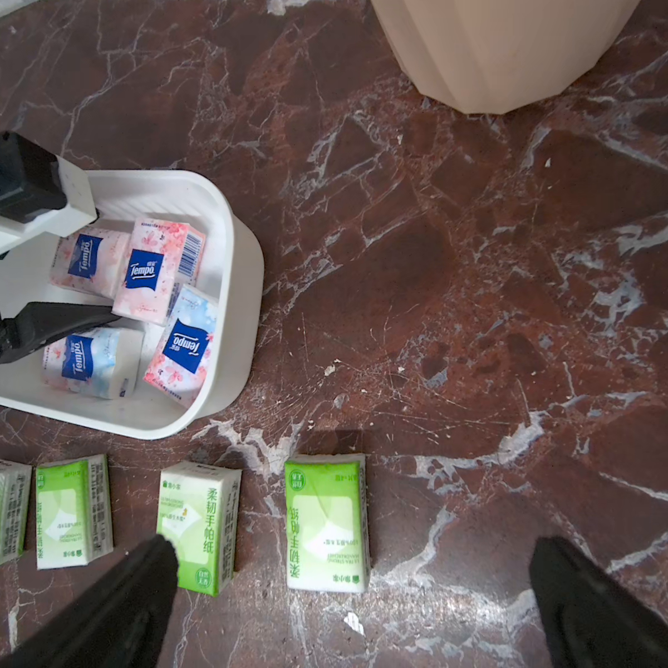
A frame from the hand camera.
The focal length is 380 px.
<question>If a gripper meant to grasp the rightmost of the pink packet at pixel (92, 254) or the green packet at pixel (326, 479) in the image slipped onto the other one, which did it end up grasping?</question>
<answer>the pink packet</answer>
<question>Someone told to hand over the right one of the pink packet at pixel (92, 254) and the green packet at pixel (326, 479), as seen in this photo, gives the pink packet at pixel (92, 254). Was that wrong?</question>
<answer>yes</answer>
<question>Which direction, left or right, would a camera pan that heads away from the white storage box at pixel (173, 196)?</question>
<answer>right</answer>
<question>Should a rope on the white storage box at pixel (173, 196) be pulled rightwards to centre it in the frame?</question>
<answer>yes</answer>
